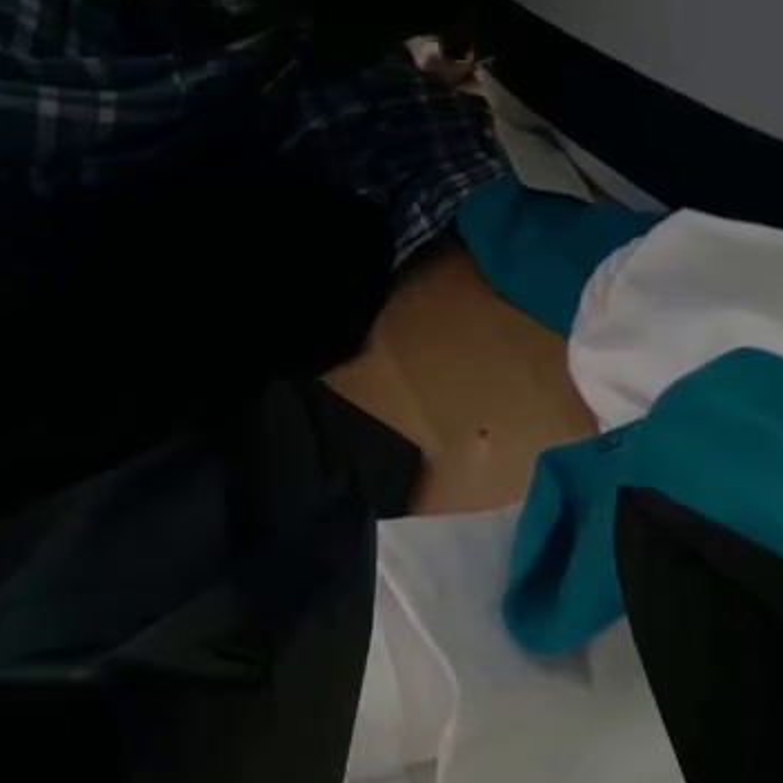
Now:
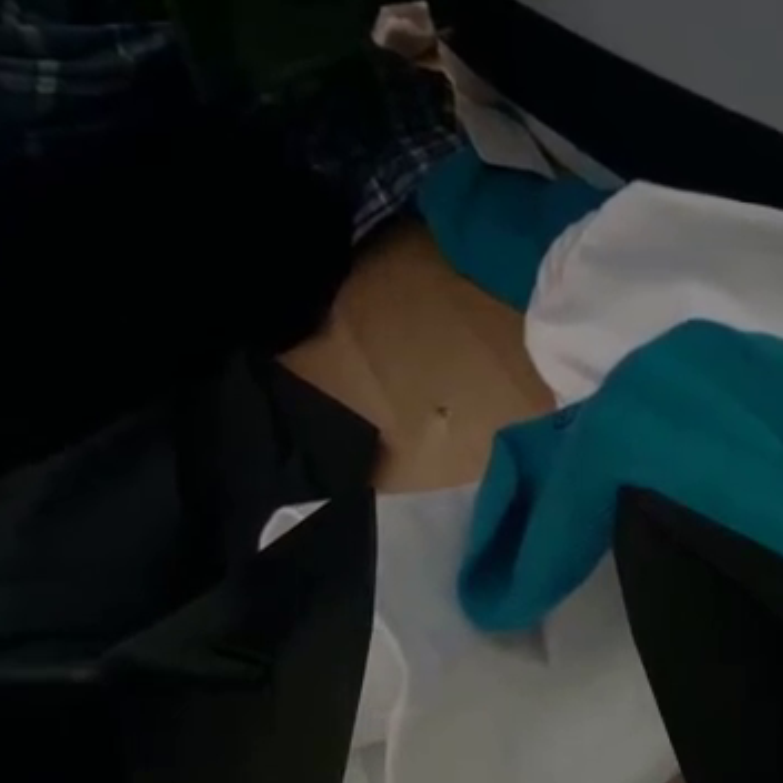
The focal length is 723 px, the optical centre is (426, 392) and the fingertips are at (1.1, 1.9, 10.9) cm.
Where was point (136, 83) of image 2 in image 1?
[190, 113]
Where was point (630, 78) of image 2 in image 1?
[675, 107]
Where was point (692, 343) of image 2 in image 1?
[741, 370]
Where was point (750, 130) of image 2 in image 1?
out of view
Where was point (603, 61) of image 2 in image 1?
[648, 90]
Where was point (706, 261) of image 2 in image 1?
[754, 289]
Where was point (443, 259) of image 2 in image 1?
[485, 282]
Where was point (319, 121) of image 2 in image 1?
[363, 146]
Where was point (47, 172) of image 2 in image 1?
[106, 202]
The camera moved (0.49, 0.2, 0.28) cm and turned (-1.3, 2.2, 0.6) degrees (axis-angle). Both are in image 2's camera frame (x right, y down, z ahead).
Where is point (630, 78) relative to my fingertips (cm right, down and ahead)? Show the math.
In image 1: (675, 107)
Lens distortion: small
Corrected for the turn = (675, 107) rotated by (1.3, -2.2, -0.6) degrees = (643, 89)
Disparity in x = 643 - 630 = 13 px
Pixels from centre = 643 - 426 = 217 px
Depth = (focal length * move right - pixels from centre * move ahead) / disparity = (723 * 0.49 - 217 * 0.28) / 13 = (354.27 - 60.76) / 13 = 293.51 / 13 = 22.6 cm
Right of the camera = (x - centre x) * depth / focal length = (630 - 426) * 22.6 / 723 = 6.4 cm
Down from the camera = (y - centre y) * depth / focal length = (78 - 392) * 22.6 / 723 = -9.8 cm
Offset = (right, down, depth) - fingertips = (6.4, -9.8, 22.6) - (1.1, 1.9, 10.9) = (5.3, -11.7, 11.7) cm
Is that point where the fingertips would close? no
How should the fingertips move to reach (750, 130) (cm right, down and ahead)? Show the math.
In image 1: out of view, so can't triangulate
Depth ~ 19.1 cm
Right of the camera = (x - centre x) * depth / focal length = (750 - 426) * 19.1 / 723 = 8.6 cm
Down from the camera = (y - centre y) * depth / focal length = (130 - 392) * 19.1 / 723 = -6.9 cm
Offset = (right, down, depth) - fingertips = (8.6, -6.9, 19.1) - (1.1, 1.9, 10.9) = (7.5, -8.8, 8.2) cm
Is that point where the fingertips would close? no
